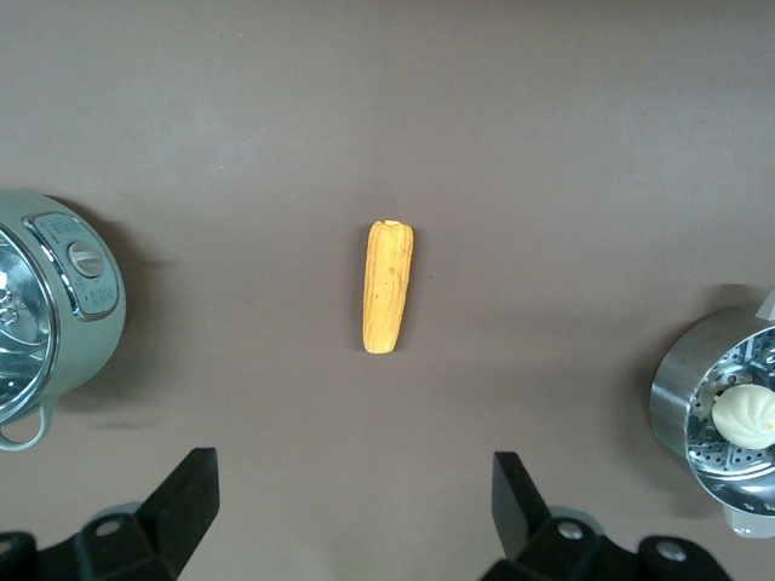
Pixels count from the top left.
Which way the corn moves to reach the pot located at (49, 320), left or right in the image: left.
If the steamer bowl located at (682, 381) were picked up and set down at the corn, it would have traveled across the image to the left.
The corn is the target; the vertical direction the steamer bowl located at (682, 381) needs to travel in the image is up.
